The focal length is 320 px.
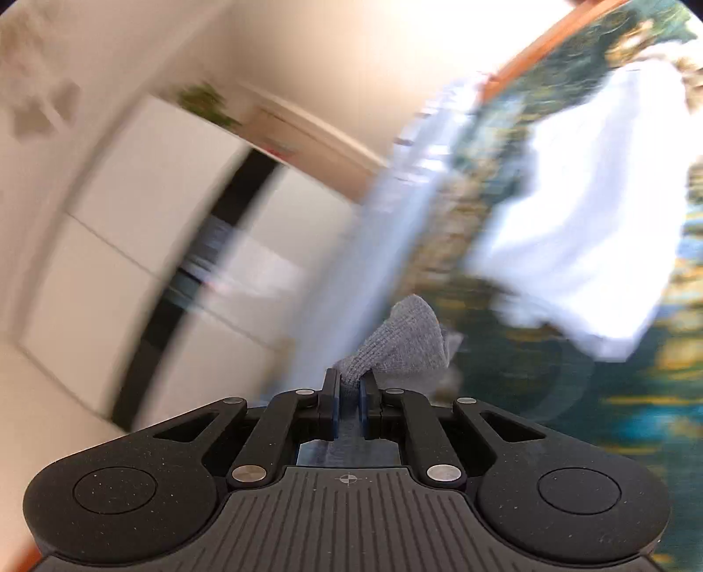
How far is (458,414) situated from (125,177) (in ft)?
7.774

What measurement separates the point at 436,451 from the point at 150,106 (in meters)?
2.590

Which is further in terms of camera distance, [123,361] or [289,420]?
[123,361]

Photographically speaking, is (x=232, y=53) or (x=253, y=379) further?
(x=232, y=53)

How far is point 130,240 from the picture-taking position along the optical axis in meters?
1.738

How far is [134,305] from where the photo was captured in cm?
175.8

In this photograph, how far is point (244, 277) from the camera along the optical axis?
1913 millimetres

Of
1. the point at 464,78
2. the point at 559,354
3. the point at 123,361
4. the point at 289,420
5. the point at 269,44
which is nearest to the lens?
the point at 289,420

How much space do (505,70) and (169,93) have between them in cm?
262.0

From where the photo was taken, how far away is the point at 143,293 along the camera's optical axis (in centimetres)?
177.0

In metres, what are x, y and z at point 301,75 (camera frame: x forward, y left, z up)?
(2.518, 0.435, 2.102)

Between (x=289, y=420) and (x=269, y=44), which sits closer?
(x=289, y=420)

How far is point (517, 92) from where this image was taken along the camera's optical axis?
45.0 cm

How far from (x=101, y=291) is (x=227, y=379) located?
1.034m

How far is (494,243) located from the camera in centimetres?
23.3

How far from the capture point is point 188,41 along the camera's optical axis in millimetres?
1807

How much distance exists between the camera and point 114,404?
172.7cm

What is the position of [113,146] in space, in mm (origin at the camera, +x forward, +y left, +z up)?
(1669, 1629, 1075)

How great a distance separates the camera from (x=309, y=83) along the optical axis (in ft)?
8.578

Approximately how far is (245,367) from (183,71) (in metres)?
2.514

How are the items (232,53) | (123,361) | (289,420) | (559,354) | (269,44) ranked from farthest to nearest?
1. (232,53)
2. (269,44)
3. (123,361)
4. (559,354)
5. (289,420)

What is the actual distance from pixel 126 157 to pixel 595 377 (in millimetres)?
2475

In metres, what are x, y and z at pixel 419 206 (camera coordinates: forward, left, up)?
(0.635, -0.144, 0.192)
